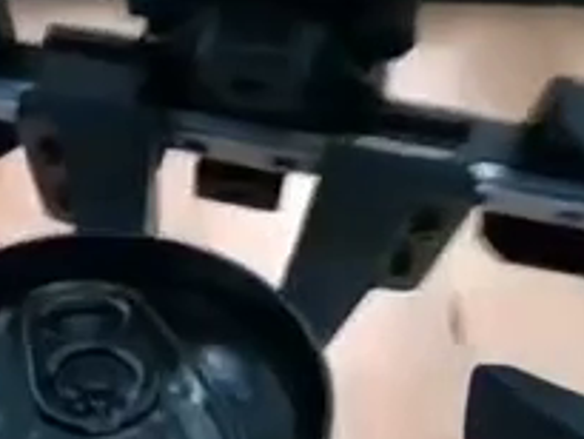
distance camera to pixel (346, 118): 20.1 centimeters
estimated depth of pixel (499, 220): 22.9 centimeters
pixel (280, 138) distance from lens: 20.4 centimeters
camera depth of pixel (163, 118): 19.5 centimeters
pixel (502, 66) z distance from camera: 53.2 centimeters
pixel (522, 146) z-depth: 20.8 centimeters
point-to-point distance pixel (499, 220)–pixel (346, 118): 5.0 centimeters
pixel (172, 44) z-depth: 19.5 centimeters
